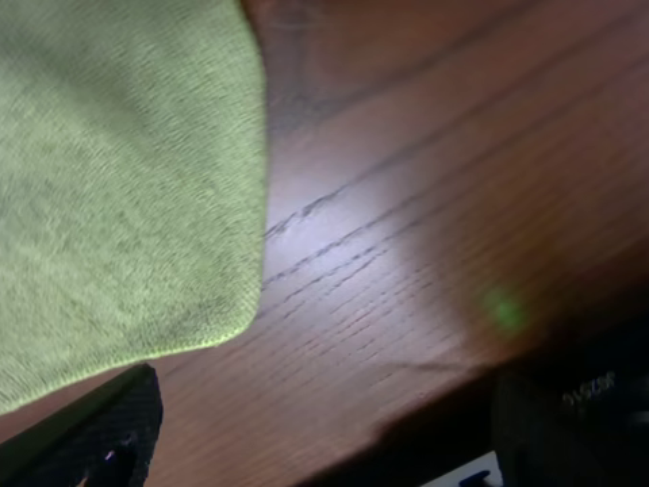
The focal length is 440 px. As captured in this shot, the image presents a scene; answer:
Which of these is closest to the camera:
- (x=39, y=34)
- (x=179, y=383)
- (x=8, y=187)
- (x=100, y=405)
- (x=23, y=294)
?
(x=100, y=405)

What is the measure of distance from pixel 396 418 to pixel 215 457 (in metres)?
0.092

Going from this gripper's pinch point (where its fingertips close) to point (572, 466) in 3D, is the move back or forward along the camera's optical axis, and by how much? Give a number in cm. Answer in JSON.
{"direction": "back", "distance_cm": 2.9}

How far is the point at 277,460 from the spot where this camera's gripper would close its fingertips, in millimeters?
153

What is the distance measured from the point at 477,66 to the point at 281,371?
0.460 feet

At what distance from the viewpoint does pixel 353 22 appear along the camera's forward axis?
0.404 ft

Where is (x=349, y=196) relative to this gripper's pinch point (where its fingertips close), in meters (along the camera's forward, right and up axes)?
(0.057, 0.009, 0.051)

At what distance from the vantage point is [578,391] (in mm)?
193

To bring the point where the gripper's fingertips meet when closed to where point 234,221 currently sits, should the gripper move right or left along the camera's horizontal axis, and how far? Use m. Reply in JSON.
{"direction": "left", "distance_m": 0.031}

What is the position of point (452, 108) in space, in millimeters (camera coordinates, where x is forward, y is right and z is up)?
(139, 41, 43)

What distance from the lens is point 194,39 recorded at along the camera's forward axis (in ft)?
0.398

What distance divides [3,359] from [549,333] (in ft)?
0.753

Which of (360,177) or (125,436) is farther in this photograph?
(360,177)

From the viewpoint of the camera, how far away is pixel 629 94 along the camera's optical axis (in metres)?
0.143

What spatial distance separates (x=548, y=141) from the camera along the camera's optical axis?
0.487 feet

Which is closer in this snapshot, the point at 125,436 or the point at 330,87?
the point at 125,436

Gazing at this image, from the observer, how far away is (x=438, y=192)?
0.506 ft

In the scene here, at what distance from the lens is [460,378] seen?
0.206 m

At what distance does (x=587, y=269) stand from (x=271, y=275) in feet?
0.425

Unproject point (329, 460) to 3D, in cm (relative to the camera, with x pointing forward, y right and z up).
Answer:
(23.0, 0.3, -11.4)

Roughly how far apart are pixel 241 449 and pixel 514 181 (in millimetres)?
176

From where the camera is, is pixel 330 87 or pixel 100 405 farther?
pixel 330 87

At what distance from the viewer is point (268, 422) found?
20.8 cm

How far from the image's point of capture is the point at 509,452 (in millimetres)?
88

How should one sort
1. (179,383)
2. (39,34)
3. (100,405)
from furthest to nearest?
(179,383), (39,34), (100,405)

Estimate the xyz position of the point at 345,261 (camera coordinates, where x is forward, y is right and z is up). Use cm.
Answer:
(16.5, 0.8, -0.7)

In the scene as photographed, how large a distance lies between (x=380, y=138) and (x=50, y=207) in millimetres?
110
